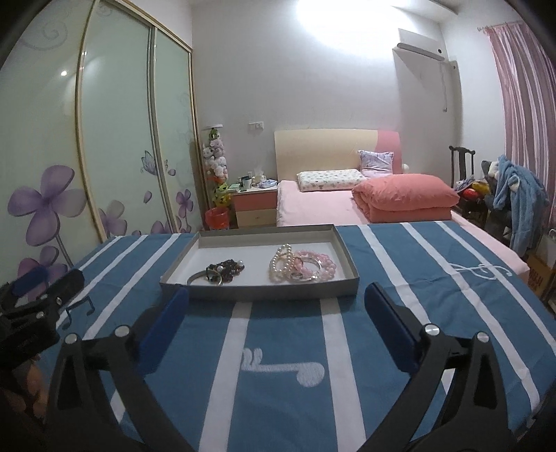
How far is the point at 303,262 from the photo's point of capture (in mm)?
410

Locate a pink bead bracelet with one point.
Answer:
(302, 267)

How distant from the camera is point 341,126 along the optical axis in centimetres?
215.6

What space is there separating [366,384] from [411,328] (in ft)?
0.575

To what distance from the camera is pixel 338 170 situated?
2.181 m

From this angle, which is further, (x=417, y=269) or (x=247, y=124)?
(x=247, y=124)

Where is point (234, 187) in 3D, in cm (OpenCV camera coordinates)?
(-44.2, -41.0, 218.0)

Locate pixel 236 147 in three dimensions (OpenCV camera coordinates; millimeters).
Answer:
(-458, -906, 2289)

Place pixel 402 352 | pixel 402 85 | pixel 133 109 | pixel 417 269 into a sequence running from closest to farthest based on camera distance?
pixel 402 352 → pixel 417 269 → pixel 133 109 → pixel 402 85

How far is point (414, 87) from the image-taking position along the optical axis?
186.6cm

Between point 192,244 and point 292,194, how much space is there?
5.021 ft

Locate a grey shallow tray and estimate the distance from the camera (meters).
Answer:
(257, 295), 0.312 meters

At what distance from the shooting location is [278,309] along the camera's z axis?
0.994ft

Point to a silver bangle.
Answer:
(219, 271)

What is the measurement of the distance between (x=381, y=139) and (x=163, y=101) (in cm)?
230.7

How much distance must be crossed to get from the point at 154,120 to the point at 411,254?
182.9 centimetres

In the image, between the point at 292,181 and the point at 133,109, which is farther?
the point at 292,181

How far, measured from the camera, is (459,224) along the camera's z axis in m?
1.057

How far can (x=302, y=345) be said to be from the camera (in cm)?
23.9

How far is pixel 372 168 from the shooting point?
6.928 ft
